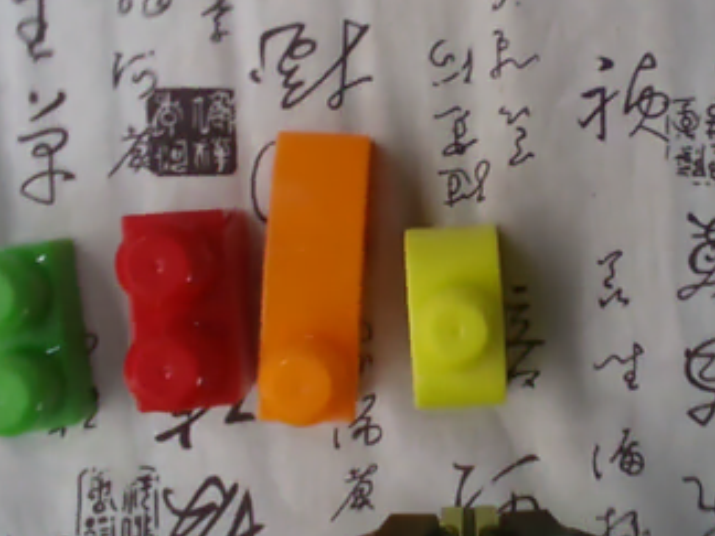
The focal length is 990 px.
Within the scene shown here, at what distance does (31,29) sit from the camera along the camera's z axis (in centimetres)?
35.6

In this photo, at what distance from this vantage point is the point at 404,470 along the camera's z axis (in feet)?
1.17

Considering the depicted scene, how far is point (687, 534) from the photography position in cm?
35.1

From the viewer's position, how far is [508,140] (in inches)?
13.60

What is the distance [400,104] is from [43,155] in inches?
4.86

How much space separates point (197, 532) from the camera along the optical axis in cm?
36.2

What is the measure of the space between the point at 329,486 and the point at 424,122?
133mm

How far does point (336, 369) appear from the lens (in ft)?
1.00

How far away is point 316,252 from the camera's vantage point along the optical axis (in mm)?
320

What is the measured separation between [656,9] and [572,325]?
0.12m

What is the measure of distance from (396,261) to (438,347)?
2.31 inches

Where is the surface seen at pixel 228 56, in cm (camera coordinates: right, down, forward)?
(-4.4, -7.3, 35.2)

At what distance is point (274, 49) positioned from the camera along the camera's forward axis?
0.35 metres

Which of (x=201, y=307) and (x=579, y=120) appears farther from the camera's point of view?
(x=579, y=120)

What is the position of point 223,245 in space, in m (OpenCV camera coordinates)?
(-0.042, -0.007, 0.322)

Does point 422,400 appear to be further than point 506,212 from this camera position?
No

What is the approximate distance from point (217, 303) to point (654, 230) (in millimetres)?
153

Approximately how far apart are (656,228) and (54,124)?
0.21 metres

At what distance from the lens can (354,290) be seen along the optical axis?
0.32 m

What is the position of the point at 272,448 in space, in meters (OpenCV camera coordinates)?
(-0.030, 0.064, 0.361)
